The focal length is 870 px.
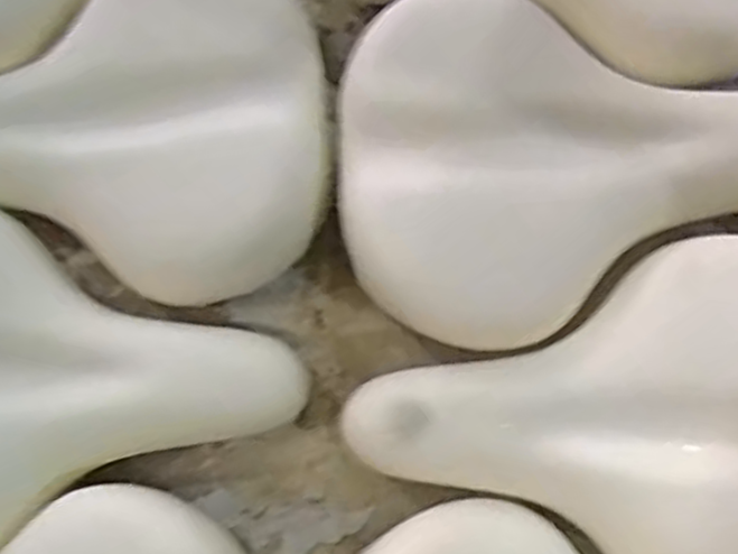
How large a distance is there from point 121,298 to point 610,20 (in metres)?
0.302

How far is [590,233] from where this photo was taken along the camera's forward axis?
436 millimetres

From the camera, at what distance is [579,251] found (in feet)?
1.434

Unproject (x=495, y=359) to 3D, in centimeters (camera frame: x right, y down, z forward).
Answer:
(6.4, 4.2, 43.6)

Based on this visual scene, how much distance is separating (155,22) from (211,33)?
30mm

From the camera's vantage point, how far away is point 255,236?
447 mm

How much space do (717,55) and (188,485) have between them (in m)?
0.357

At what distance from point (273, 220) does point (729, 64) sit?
24.9 cm

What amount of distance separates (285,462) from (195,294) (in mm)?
103

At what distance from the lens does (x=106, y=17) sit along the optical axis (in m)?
0.460

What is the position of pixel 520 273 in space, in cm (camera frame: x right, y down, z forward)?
(7.6, -0.2, 43.6)

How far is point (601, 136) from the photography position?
0.431 m

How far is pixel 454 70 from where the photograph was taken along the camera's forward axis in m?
0.438

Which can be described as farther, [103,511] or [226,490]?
[226,490]

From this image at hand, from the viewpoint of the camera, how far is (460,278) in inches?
16.98

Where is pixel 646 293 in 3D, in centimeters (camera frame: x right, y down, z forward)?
(13.7, 0.8, 42.4)

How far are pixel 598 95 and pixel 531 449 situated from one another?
0.179m

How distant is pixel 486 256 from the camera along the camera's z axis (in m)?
0.432

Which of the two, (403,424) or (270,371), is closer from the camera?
(403,424)

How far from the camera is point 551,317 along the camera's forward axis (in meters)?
0.440
